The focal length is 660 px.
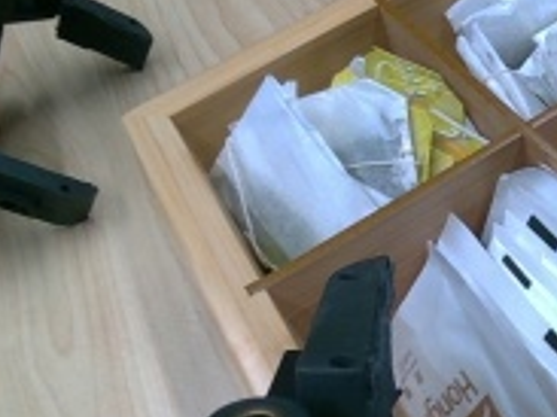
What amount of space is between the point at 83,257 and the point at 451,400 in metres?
0.187

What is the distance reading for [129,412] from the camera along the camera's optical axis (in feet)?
0.740

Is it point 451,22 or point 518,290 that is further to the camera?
point 451,22

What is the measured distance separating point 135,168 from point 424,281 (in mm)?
189

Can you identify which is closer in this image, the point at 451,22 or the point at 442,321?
the point at 442,321

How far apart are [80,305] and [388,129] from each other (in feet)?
0.490

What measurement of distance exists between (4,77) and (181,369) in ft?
0.739

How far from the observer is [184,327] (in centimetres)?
24.0

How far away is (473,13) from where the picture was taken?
19.7 cm

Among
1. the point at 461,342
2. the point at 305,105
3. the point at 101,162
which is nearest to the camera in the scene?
the point at 461,342

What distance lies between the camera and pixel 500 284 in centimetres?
13.6

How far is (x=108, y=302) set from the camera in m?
0.260

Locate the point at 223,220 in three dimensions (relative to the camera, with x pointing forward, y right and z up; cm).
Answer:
(15.9, -1.2, -0.3)

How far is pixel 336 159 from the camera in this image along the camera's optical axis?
16.4 cm

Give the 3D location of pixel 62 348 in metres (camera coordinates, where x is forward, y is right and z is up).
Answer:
(0.254, -0.075, -0.051)

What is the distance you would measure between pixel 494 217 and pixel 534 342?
32mm

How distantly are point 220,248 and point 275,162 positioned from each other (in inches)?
1.19

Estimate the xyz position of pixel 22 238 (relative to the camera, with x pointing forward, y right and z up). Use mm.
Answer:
(300, -102, -14)

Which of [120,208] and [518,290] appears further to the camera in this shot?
[120,208]

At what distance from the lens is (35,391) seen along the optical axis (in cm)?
24.6

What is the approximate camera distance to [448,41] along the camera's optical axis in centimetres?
20.0

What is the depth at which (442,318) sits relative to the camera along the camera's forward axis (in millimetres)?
135

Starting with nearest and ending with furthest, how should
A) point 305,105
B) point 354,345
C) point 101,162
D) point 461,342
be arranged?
point 354,345, point 461,342, point 305,105, point 101,162
